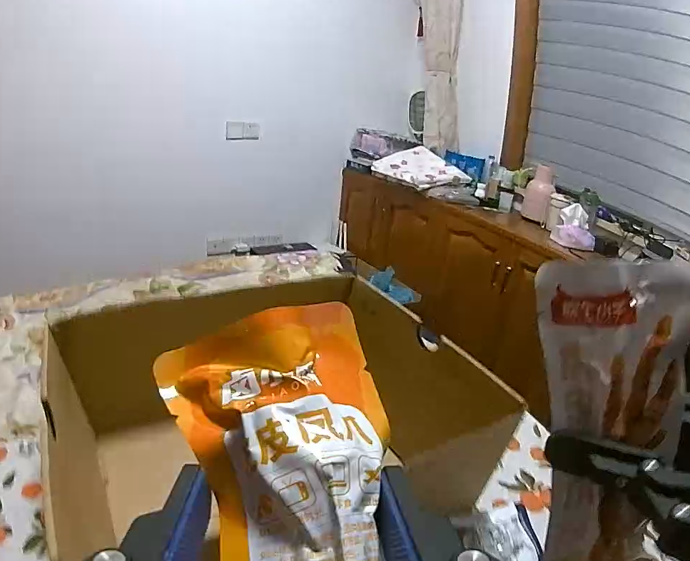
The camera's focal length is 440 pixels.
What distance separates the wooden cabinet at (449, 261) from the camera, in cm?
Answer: 179.7 cm
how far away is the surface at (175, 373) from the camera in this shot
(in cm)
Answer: 13.2 cm
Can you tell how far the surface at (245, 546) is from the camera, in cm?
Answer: 10.0 cm
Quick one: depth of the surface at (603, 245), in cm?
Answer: 144.0 cm
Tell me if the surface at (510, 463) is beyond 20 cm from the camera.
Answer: Yep
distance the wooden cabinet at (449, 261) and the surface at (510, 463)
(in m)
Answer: 1.455 m
